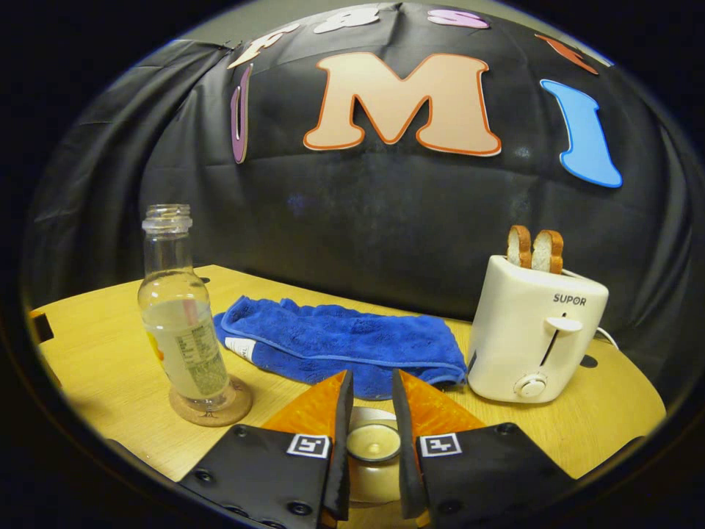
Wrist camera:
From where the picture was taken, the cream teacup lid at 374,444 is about 7 cm away.
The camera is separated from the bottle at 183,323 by 13 cm.
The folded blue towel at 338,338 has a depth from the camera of 30 cm.
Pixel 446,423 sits 7 cm from the camera.
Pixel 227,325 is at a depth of 30 cm.
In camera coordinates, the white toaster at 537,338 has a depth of 16 cm.
